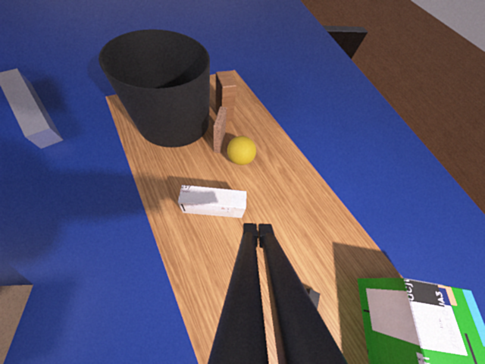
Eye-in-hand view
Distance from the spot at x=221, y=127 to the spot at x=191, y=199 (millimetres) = 92
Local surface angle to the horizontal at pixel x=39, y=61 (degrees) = 0
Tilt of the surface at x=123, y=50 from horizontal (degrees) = 88
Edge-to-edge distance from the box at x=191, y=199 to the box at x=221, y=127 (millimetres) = 69
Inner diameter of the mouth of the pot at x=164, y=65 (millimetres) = 106
